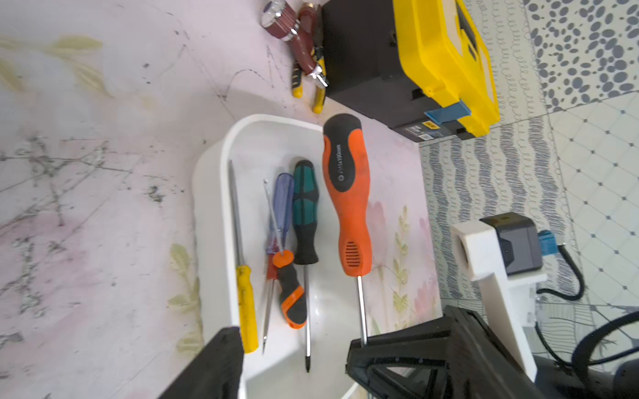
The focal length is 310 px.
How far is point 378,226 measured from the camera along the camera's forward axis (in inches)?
20.29

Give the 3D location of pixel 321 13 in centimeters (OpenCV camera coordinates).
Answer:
(0.3, -26.0, 43.7)

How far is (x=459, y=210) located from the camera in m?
0.727

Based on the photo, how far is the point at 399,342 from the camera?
0.218 meters

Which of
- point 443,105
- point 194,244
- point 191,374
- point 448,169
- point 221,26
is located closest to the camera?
point 191,374

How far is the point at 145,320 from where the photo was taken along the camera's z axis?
0.809 ft

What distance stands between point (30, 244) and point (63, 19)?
144 millimetres

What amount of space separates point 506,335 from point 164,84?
315 mm

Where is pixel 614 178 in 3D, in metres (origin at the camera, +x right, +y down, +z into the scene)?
(0.554, -0.036, 0.529)

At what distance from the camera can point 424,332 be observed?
0.221 m

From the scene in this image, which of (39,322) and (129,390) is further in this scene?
(129,390)

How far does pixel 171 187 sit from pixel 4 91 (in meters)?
0.110

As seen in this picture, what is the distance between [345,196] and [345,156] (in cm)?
2.4

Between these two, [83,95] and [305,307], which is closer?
[83,95]

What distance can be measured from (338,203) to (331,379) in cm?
20.5

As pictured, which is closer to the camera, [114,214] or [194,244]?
[114,214]

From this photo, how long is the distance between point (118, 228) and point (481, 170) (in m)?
0.698

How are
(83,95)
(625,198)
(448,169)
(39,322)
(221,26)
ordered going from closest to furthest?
(39,322) < (83,95) < (221,26) < (625,198) < (448,169)

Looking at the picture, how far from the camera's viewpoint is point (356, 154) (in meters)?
0.197

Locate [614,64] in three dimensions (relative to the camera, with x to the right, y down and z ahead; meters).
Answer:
(0.566, -0.241, 0.522)

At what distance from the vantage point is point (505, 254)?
0.609 feet

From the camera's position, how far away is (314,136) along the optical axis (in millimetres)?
329

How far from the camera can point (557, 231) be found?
0.595 m
